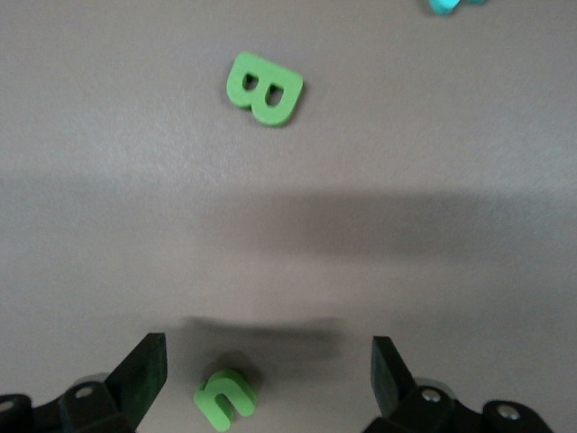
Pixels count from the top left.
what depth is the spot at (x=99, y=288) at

168 millimetres

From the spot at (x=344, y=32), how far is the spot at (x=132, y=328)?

170 millimetres

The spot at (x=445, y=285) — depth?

164 millimetres

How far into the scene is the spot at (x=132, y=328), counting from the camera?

170 millimetres

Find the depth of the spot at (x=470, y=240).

162 millimetres

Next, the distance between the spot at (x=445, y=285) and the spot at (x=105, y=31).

196 millimetres

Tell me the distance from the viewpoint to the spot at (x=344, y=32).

155 millimetres

